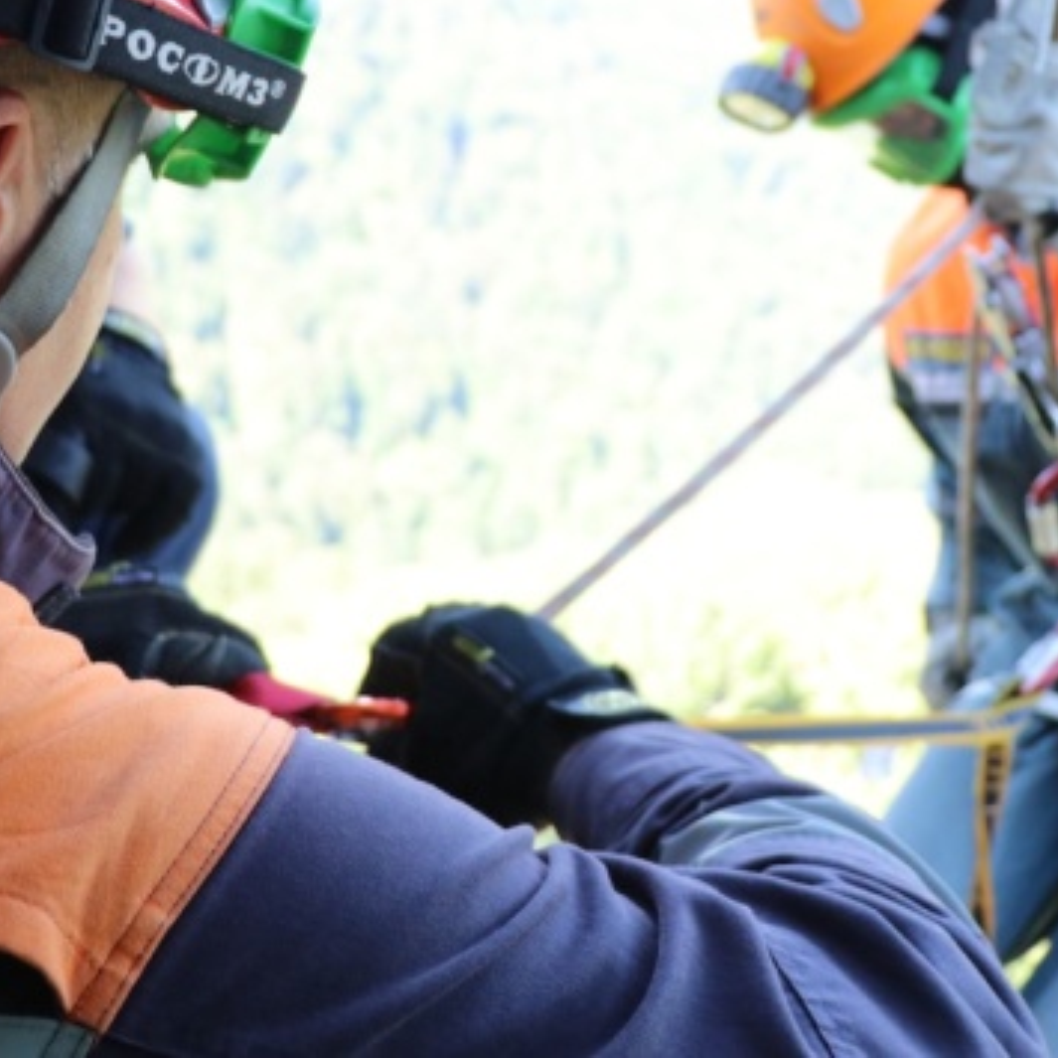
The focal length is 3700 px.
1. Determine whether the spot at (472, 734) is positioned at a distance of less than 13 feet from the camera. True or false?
True.
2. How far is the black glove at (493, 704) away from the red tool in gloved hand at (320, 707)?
The distance of the black glove at (493, 704) from the red tool in gloved hand at (320, 707) is about 0.4 feet.
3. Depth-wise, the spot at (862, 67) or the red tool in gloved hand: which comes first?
Between the spot at (862, 67) and the red tool in gloved hand, the one more in the foreground is the red tool in gloved hand.
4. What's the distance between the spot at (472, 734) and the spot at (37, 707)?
The segment joining the spot at (472, 734) and the spot at (37, 707) has a length of 1.3 feet.
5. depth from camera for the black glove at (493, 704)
The black glove at (493, 704) is at a depth of 6.0 feet.
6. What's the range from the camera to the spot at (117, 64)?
The camera sees the spot at (117, 64) at a depth of 5.3 feet.
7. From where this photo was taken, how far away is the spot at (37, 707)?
The camera is separated from the spot at (37, 707) by 4.8 feet.
